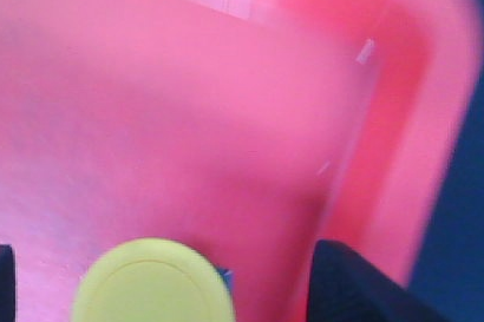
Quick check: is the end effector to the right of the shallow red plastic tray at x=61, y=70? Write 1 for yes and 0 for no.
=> 1
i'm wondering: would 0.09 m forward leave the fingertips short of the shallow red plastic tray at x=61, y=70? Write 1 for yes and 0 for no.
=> 1
